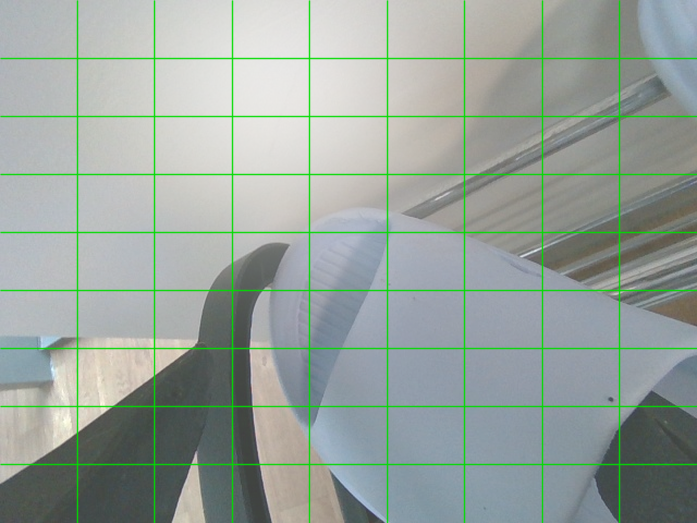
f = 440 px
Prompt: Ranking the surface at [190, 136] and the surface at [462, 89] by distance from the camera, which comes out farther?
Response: the surface at [462, 89]

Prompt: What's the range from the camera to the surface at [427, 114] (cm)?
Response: about 20.1 cm

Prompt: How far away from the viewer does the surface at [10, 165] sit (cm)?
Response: about 14.7 cm

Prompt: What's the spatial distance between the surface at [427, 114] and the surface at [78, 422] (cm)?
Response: about 113.0 cm

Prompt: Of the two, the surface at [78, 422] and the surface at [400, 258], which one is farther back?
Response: the surface at [78, 422]

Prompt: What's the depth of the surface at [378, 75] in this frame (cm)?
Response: about 16.8 cm

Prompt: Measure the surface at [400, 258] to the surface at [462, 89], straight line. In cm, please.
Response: about 10.3 cm

